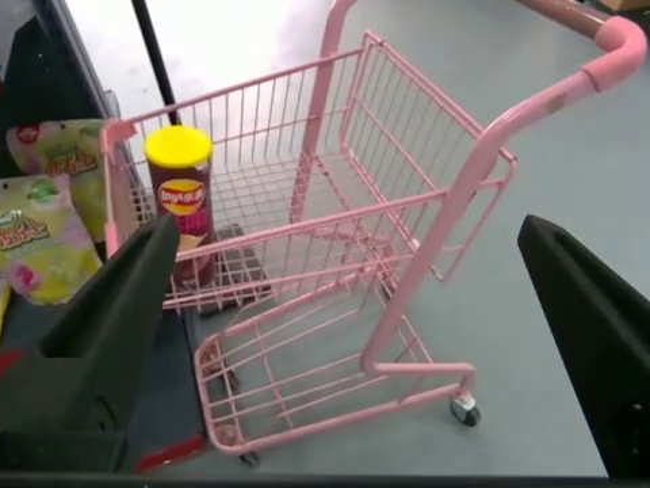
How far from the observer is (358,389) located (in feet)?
3.645

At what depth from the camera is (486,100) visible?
7.086 feet

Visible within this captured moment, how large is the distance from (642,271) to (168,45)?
2.336 metres

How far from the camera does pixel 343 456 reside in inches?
40.65

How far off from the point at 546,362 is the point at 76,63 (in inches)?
49.65

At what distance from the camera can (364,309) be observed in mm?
1259

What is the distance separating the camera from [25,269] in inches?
24.82

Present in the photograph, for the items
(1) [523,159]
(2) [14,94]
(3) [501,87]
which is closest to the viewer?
(2) [14,94]

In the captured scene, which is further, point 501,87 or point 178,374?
point 501,87

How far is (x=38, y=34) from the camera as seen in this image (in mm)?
605

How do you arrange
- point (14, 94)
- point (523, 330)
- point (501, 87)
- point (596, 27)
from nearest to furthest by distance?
point (596, 27) < point (14, 94) < point (523, 330) < point (501, 87)

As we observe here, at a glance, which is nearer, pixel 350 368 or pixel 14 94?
pixel 14 94

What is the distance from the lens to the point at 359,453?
1039mm

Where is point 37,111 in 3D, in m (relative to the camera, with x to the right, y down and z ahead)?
(-0.459, -0.210, 0.690)

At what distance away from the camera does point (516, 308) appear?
131.7 centimetres

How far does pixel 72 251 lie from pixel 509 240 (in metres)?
1.291

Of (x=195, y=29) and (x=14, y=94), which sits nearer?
(x=14, y=94)

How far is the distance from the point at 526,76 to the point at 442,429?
1932 mm

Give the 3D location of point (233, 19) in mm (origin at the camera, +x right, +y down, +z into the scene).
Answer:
(-529, -1284, 2529)

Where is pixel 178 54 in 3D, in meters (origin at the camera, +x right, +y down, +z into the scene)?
(-0.762, -0.973, 2.266)

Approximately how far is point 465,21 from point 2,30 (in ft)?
9.271

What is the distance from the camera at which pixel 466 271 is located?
4.580ft

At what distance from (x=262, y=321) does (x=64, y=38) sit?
78.8 cm
